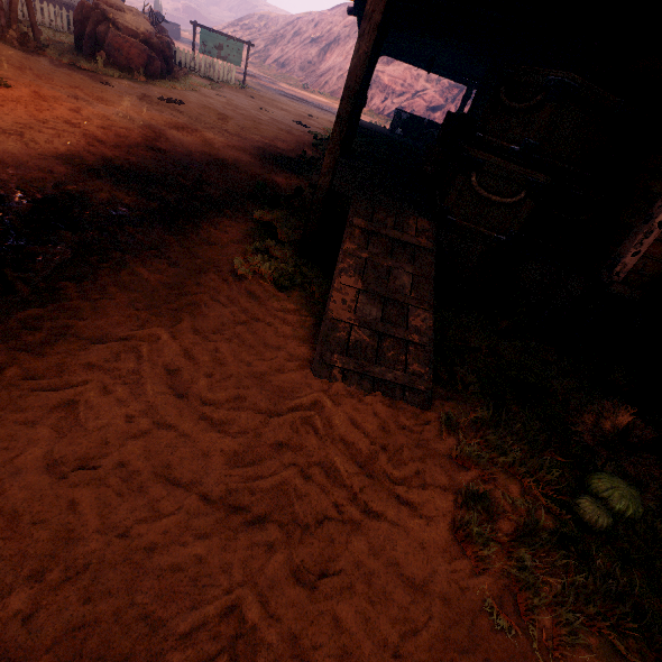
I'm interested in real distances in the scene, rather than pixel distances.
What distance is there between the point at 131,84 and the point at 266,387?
44.0 feet

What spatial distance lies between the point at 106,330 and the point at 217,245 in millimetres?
1986

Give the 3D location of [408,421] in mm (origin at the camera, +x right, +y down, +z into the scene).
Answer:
(627, 727, 2908)

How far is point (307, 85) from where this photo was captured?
44.5 m

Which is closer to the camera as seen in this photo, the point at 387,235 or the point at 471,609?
the point at 471,609

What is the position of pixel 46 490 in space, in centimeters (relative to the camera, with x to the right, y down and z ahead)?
(-141, 79, 177)

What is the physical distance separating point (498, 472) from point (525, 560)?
681mm

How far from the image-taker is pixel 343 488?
2283 millimetres

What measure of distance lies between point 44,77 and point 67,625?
12.0 m

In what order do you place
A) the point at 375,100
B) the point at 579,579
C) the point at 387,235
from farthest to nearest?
1. the point at 375,100
2. the point at 387,235
3. the point at 579,579

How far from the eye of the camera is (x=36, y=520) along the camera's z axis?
1.67m

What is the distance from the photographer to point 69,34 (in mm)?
16764

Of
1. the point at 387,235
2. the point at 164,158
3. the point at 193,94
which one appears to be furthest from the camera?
the point at 193,94

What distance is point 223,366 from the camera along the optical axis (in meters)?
2.82

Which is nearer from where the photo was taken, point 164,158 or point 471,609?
point 471,609

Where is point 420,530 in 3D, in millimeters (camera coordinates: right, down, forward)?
(543, 1213, 2208)

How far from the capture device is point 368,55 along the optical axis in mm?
3391

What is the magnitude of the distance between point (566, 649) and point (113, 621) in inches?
87.6

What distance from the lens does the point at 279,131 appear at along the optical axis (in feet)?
41.4

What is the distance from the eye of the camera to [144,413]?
7.48ft

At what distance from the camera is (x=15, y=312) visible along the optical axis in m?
2.63

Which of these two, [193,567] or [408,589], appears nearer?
[193,567]

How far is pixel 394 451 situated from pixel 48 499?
205 cm
